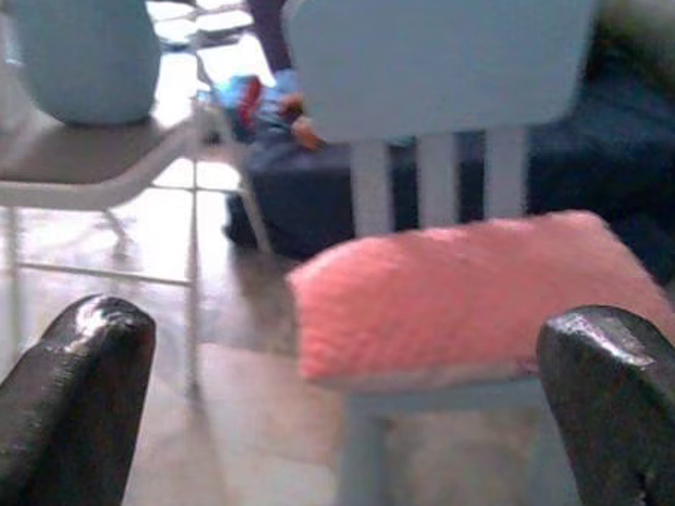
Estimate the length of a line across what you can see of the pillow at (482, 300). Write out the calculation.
True size ≈ 39.9 cm
Edges: (300, 326), (650, 278)
Apparent size = √((650 − 300)² + (326 − 278)²) = 353 px
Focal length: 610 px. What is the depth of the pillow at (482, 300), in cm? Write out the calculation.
Distance = focal length × true size ÷ apparent size = 610 × 39.9 ÷ 353 = 68.9 cm
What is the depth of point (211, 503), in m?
0.920
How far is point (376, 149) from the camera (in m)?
0.790
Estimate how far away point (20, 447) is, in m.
0.063
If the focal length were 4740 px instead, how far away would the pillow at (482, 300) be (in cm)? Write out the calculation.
Distance = focal length × true size ÷ apparent size = 4740 × 39.9 ÷ 353 = 535.8 cm
